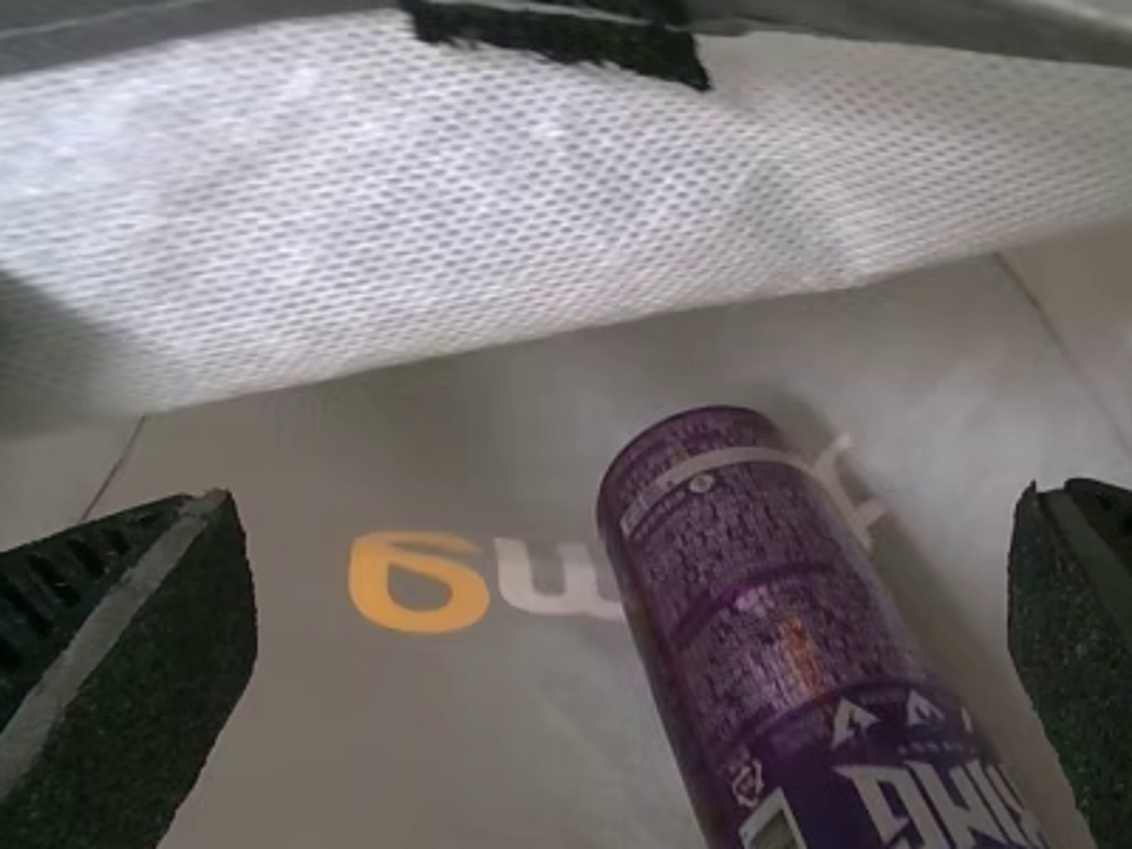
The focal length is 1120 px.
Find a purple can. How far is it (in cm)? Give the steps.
Position in the image: (810, 734)
Edge pixels: (695, 811), (966, 711)
Apparent size = √((966 - 695)² + (811 - 711)²) = 289 px
Real size ≈ 5.5 cm
Depth = focal length · real size / apparent size = 1120 · 5.5 / 289 = 21.3 cm
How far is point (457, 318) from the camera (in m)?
0.112
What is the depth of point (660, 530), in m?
0.260
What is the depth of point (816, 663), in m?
0.212
